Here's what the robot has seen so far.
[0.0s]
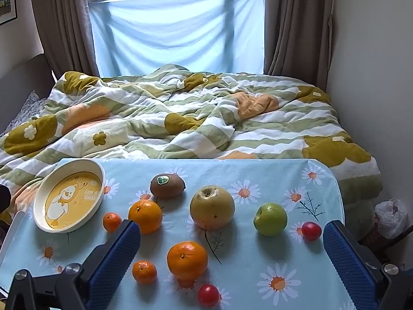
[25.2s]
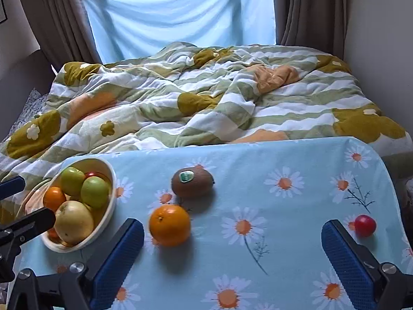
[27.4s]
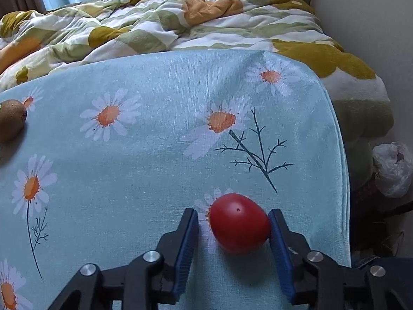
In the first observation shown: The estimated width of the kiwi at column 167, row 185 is 47 millimeters.
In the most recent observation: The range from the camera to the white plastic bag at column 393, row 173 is 467 millimeters.
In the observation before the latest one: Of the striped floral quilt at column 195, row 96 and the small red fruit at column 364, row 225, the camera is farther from the striped floral quilt.
